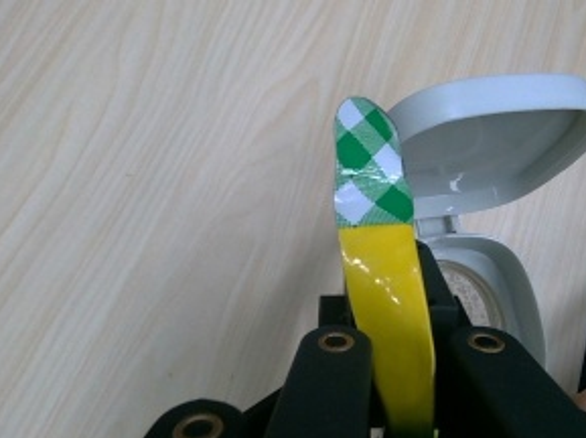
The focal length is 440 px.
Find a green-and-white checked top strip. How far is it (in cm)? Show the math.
Position in the image: (372, 197)
Edge pixels: (337, 162), (400, 162)
Span in the image = 400 − 337 = 63 px
Physical span ≈ 1.3 cm
Depth = focal length × physical span ÷ span in the image = 440 × 1.3 ÷ 63 = 9.1 cm
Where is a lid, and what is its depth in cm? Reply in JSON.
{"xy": [495, 130], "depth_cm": 14.6}
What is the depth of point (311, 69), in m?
0.32
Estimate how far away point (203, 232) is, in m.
0.28
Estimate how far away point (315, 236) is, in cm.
28.6
